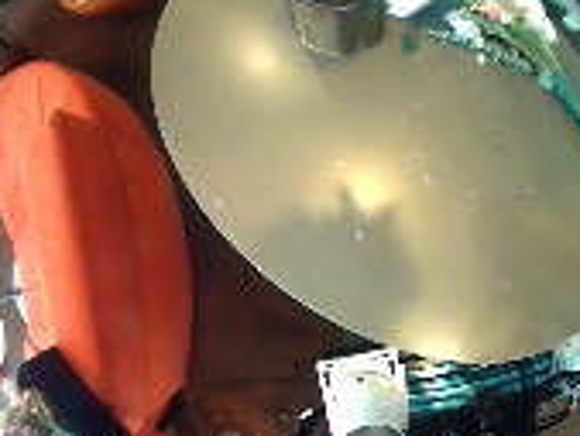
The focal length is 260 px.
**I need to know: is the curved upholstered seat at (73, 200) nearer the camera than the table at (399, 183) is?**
no

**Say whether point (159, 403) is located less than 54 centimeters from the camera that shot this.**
no

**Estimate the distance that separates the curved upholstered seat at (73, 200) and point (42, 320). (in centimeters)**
62.1 centimeters

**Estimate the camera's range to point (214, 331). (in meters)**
1.010 meters

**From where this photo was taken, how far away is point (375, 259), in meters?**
0.304 meters

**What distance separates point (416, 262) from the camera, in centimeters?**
29.7 centimeters

